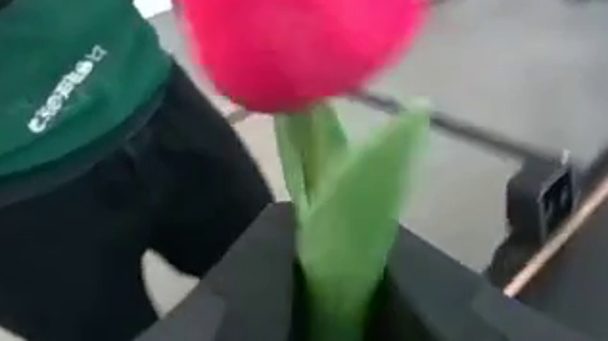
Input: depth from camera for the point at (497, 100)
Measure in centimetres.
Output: approximately 228.1 centimetres
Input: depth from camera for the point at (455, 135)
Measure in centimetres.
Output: approximately 214.4 centimetres
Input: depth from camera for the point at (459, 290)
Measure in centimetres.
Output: approximately 7.5 centimetres
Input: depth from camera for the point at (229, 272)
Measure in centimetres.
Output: approximately 7.7 centimetres
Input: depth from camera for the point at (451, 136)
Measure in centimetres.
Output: approximately 213.9 centimetres
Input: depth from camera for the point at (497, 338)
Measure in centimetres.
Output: approximately 6.4 centimetres
